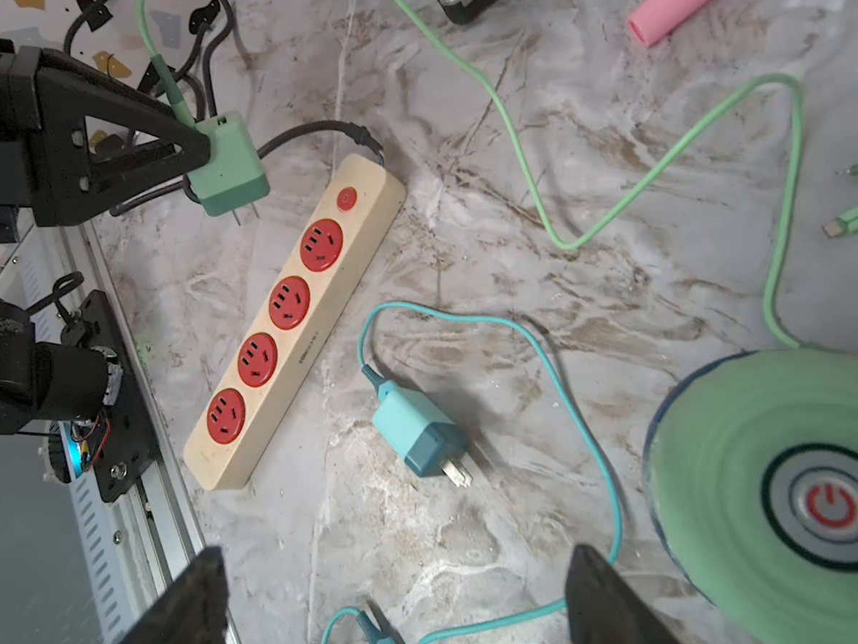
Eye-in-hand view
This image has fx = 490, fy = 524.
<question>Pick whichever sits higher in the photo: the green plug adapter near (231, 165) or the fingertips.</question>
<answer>the green plug adapter near (231, 165)</answer>
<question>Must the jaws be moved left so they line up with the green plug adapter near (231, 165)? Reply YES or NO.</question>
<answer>YES</answer>
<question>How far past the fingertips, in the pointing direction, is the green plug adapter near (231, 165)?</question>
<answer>0.220m</answer>
